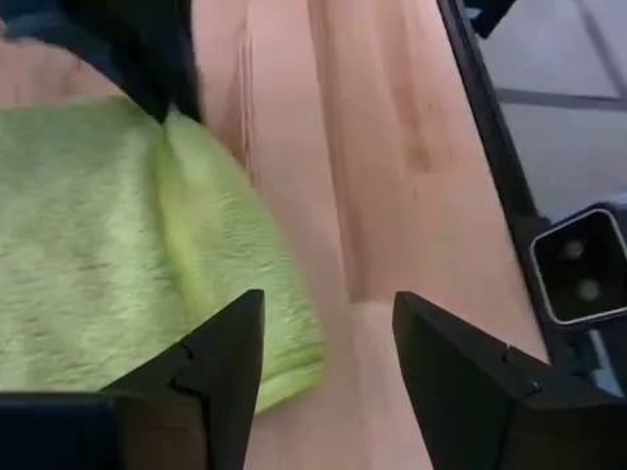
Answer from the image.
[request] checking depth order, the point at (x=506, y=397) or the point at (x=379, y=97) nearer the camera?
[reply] The point at (x=506, y=397)
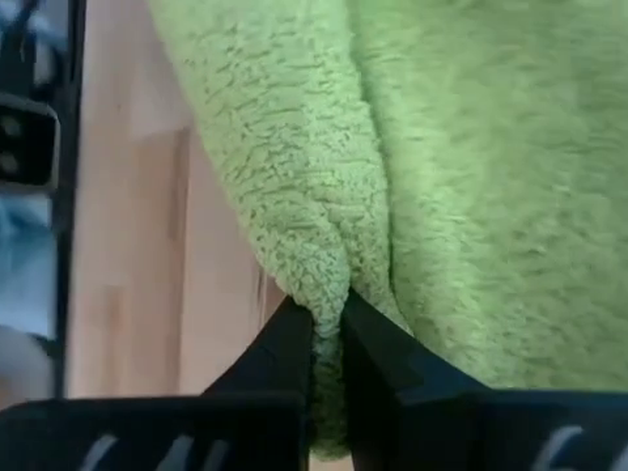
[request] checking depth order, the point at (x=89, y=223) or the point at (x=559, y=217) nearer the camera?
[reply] The point at (x=559, y=217)
